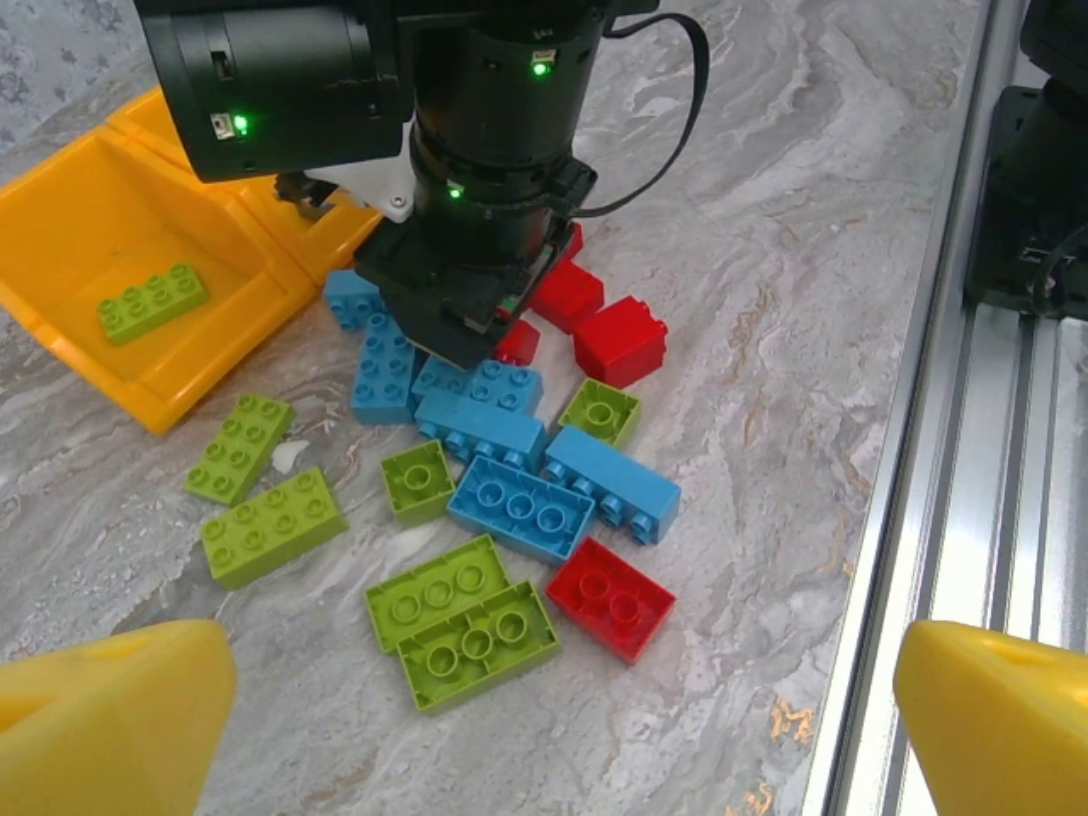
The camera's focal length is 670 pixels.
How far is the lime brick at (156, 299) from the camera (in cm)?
39.7
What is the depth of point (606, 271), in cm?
41.6
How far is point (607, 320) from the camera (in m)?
0.355
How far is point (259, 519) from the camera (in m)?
0.326
